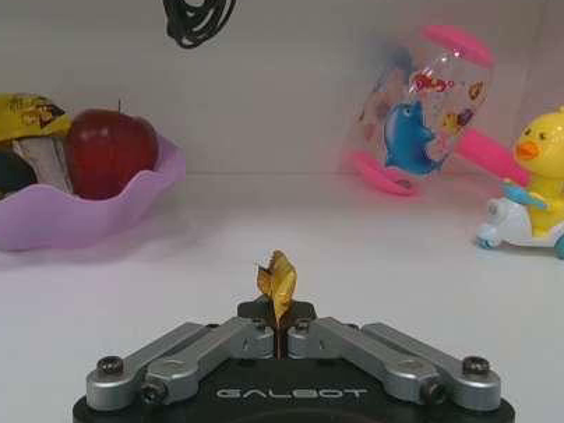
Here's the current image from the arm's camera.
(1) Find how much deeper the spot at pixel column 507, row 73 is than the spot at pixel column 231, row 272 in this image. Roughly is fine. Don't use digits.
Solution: two hundred seventy-three millimetres
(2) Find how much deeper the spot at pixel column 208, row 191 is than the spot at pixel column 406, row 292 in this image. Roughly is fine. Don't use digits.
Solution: one hundred forty-four millimetres
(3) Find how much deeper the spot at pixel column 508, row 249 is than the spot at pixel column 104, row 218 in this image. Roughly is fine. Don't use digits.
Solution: one hundred twelve millimetres
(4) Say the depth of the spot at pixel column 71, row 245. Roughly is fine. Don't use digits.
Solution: three hundred seventy-seven millimetres
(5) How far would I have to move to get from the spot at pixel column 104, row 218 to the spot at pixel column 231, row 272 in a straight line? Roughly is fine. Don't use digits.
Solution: ninety-five millimetres
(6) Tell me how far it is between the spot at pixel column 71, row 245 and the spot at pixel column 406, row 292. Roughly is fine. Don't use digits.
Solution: two hundred thirty-five millimetres
